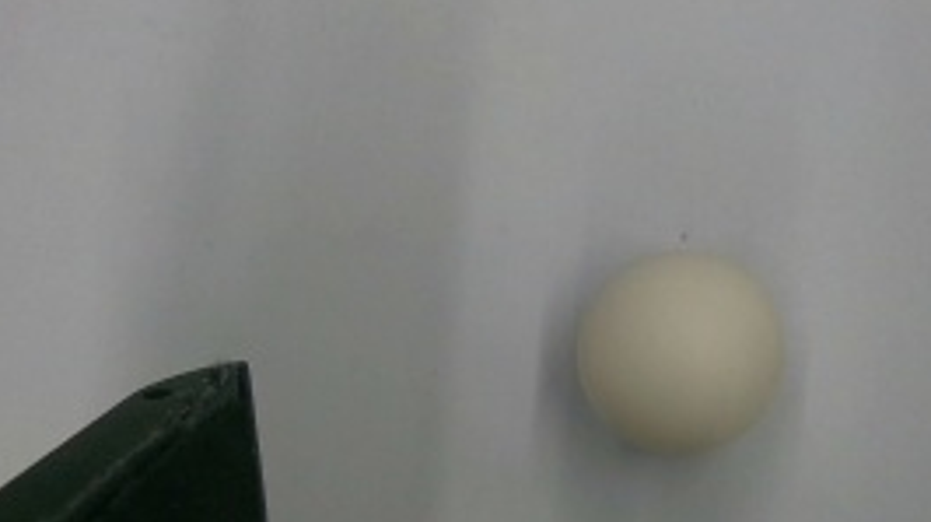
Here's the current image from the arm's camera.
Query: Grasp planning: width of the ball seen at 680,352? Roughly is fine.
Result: 4 cm
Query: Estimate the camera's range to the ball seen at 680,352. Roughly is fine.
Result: 14 cm
